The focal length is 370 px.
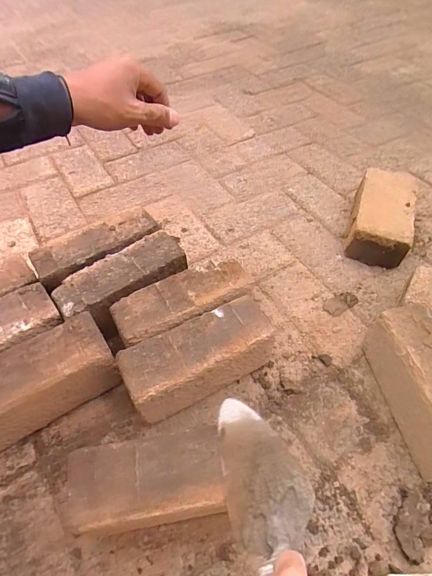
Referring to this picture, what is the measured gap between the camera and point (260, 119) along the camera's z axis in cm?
110.0

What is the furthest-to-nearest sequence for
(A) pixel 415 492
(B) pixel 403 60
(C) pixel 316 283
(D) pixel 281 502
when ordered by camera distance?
(B) pixel 403 60 → (C) pixel 316 283 → (A) pixel 415 492 → (D) pixel 281 502

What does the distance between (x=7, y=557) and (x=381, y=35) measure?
1.943 m

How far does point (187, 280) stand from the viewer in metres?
0.562

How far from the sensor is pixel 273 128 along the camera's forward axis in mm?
1066

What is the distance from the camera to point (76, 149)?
1.014 meters

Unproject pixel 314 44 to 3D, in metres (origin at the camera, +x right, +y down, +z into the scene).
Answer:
(0.395, -0.980, 1.479)

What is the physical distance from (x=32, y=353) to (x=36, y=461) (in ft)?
0.506

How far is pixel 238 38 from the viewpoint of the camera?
5.051 feet

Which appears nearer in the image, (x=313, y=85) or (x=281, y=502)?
(x=281, y=502)

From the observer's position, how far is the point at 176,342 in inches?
19.37

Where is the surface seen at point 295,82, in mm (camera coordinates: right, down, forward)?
(274, -704, 1261)

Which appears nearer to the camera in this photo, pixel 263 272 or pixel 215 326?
pixel 215 326

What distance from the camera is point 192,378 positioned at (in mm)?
473

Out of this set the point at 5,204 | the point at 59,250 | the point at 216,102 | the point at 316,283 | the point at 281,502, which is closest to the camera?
the point at 281,502

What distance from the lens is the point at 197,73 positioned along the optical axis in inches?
52.00

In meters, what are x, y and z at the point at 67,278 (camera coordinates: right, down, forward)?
(-0.232, -0.015, 0.570)

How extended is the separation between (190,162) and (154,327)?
593 mm

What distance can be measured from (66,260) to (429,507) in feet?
2.028

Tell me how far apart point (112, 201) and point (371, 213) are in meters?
0.569

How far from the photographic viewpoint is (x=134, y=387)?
0.457 meters

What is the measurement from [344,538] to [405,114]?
3.700ft

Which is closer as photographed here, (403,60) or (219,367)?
(219,367)
